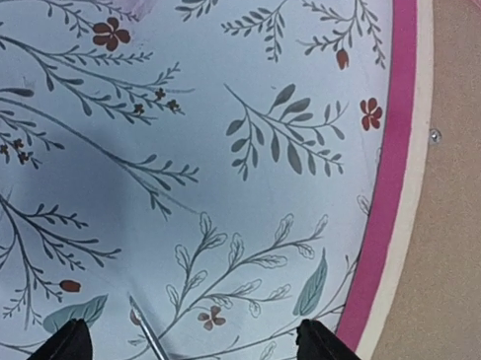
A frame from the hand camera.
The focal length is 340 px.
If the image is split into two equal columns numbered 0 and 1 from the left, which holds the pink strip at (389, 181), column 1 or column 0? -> column 1
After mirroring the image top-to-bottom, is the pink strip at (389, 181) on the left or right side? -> right
